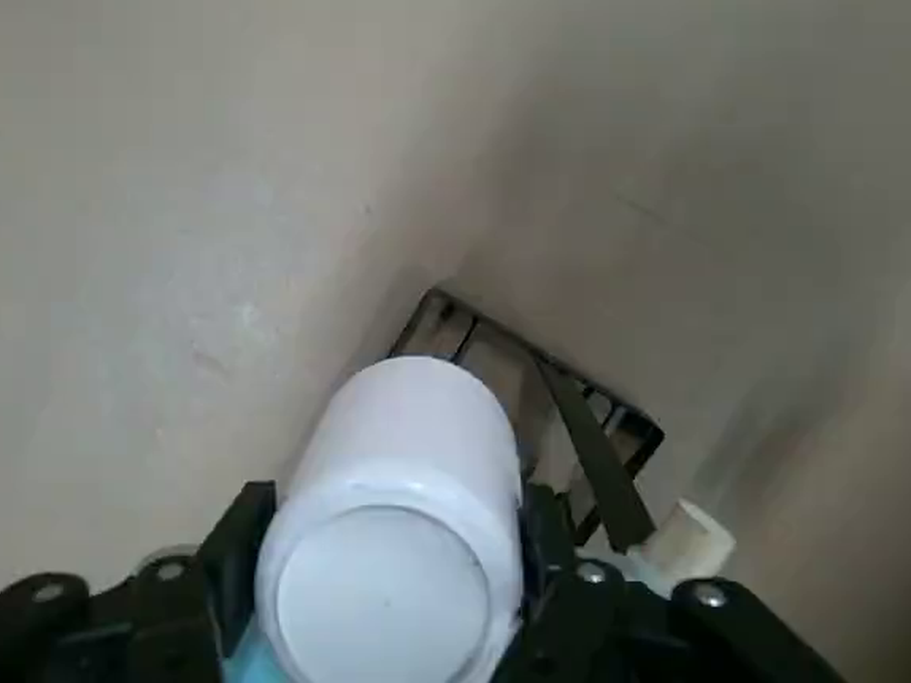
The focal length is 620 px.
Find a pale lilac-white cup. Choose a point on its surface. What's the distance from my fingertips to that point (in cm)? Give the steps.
Where the fingertips would meet: pixel (401, 510), depth ≈ 15.6 cm
Pale lilac-white cup: pixel (399, 447), depth ≈ 13.7 cm
Forward = object depth - fingertip depth = 13.7 - 15.6 = -1.9 cm
Right of the fingertips ≈ 0.0 cm
Down from the fingertips ≈ -2.0 cm
Total distance = √(forward² + right² + down²) = √((-1.9)² + 0.0² + (-2.0)²) = 2.8 cm
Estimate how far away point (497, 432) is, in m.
0.168
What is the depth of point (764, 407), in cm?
30.1
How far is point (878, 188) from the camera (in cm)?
28.3
